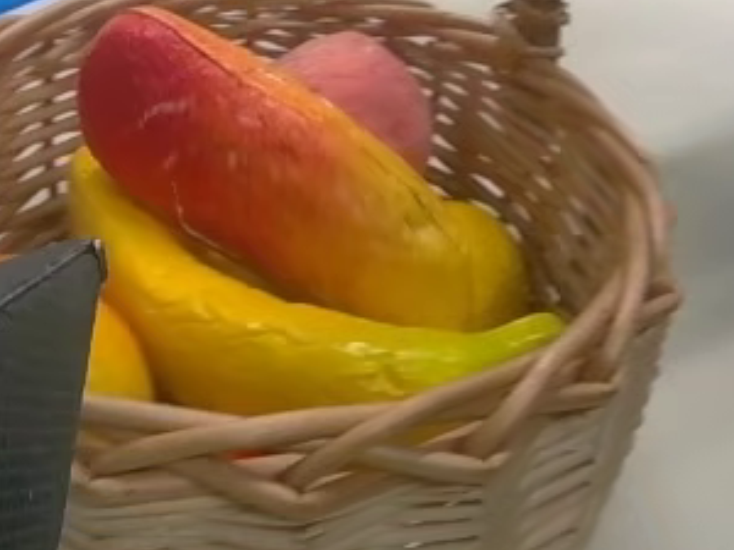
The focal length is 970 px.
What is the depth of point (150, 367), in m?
0.227
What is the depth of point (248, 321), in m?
0.222
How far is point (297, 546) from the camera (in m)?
0.162
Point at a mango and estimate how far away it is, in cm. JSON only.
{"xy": [214, 140], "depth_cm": 24.3}
